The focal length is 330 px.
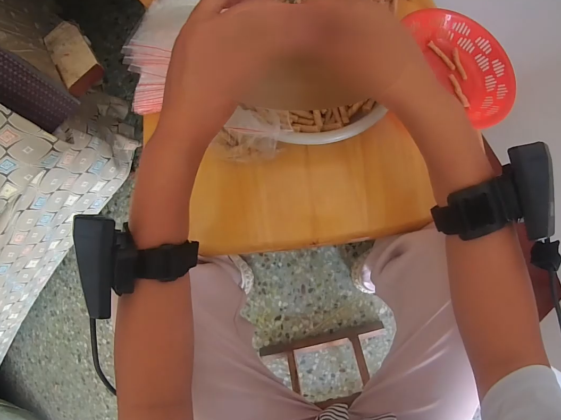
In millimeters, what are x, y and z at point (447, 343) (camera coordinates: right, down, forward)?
(166, 131, 275)

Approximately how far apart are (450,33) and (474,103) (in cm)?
10.3

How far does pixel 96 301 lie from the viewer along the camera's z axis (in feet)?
0.634

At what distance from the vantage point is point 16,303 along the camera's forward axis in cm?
68.4

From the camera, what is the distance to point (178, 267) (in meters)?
0.237

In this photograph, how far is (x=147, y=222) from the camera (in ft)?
0.731

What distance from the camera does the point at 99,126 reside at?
0.570 m

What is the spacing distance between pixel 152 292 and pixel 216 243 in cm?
15.4

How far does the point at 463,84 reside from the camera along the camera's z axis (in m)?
0.353

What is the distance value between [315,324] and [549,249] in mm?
668

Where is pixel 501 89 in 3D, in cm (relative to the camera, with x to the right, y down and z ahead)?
(27.1, -16.4, 32.5)

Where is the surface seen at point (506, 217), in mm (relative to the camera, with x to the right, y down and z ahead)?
(162, 0, 195)

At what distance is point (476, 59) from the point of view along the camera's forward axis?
1.137 feet

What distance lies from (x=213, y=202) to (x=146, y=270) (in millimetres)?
169

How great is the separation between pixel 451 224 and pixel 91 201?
0.757 metres

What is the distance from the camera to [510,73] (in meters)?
0.312

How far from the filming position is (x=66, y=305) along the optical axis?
0.852 m
